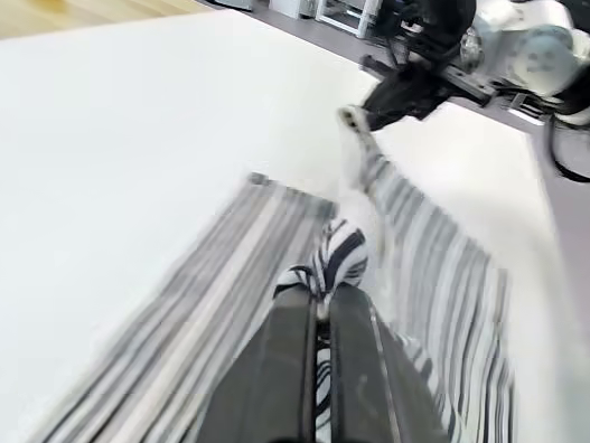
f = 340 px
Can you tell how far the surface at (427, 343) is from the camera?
About 0.232 metres.
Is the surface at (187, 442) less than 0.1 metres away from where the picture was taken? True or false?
False.
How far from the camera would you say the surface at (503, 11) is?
About 0.308 metres.
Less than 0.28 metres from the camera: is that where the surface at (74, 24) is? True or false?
False.
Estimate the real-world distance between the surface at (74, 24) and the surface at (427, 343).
About 0.627 metres.
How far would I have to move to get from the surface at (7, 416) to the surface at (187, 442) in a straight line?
About 0.085 metres.
